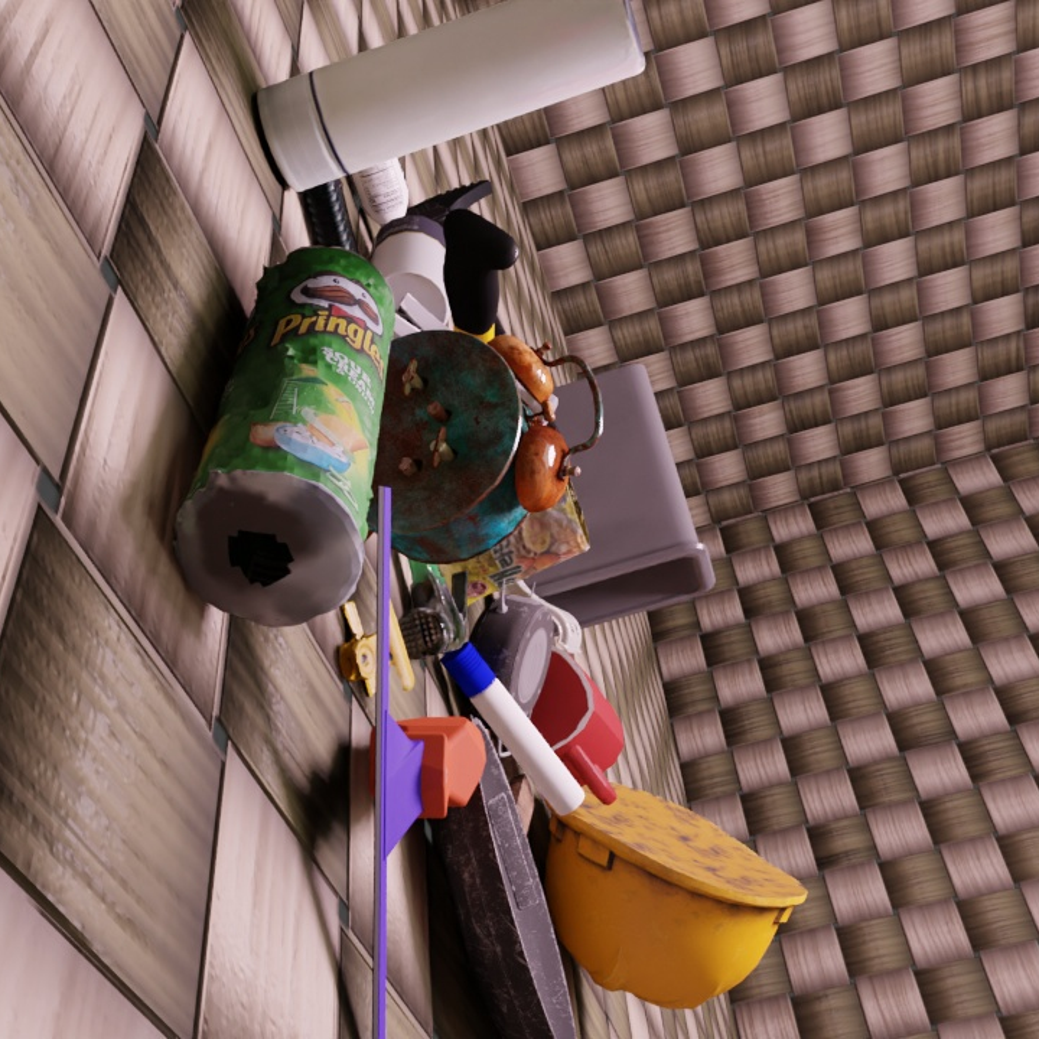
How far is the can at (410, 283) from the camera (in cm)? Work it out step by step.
Edge pixels: (402, 217), (419, 331)
True span across the view ~ 8.6 cm
Apparent span = sqrt((419 - 402)**2 + (331 - 217)**2) = 115 px
Focal length ~ 1320 px
Depth = focal length * true span / apparent span = 1320 * 8.6 / 115 = 98.7 cm
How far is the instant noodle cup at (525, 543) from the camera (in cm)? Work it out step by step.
Edge pixels: (451, 591), (583, 515)
True span across the view ~ 11.2 cm
Apparent span = sqrt((583 - 451)**2 + (591 - 515)**2) = 152 px
Depth = focal length * true span / apparent span = 1320 * 11.2 / 152 = 97.3 cm
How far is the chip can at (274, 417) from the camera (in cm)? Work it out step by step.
Edge pixels: (365, 259), (241, 618)
True span across the view ~ 16.5 cm
Apparent span = sqrt((365 - 241)**2 + (618 - 259)**2) = 380 px
Depth = focal length * true span / apparent span = 1320 * 16.5 / 380 = 57.3 cm
